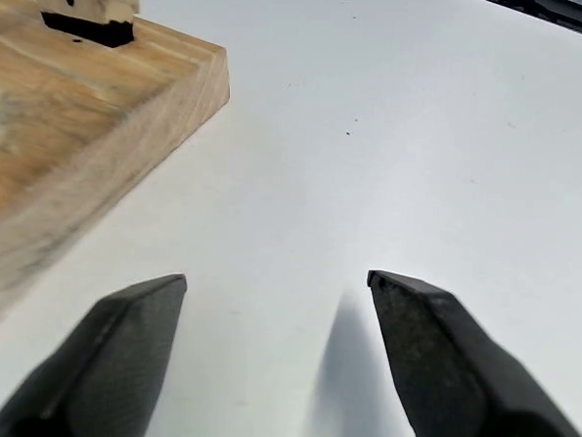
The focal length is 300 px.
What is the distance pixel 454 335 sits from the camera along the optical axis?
5.9cm

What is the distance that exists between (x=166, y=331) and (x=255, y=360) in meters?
0.03

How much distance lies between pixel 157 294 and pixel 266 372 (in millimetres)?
44

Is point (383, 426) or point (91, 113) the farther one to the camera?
point (91, 113)

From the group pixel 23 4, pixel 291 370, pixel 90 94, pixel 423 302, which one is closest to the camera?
pixel 423 302

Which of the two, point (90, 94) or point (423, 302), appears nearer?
point (423, 302)

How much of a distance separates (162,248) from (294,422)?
80 millimetres

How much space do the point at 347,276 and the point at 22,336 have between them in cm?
11.5

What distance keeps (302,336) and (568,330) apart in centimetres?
10.7

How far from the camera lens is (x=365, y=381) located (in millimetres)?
95

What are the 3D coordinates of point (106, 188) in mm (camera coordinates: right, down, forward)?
(-77, -12, 125)

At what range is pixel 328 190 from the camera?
0.15m

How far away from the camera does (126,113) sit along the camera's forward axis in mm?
126

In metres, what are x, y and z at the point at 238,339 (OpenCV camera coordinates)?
(-0.018, 0.042, 0.100)

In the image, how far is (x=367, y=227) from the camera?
136 mm

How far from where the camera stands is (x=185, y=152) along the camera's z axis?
157mm

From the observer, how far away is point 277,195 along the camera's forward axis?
14.5cm

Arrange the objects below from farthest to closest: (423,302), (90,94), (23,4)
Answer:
(23,4)
(90,94)
(423,302)

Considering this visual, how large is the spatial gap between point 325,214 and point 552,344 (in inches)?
4.02

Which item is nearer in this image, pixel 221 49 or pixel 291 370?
pixel 291 370

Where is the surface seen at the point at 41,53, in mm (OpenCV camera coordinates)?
(-119, -79, 146)

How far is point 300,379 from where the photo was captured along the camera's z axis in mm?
94

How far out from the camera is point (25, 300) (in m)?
0.10
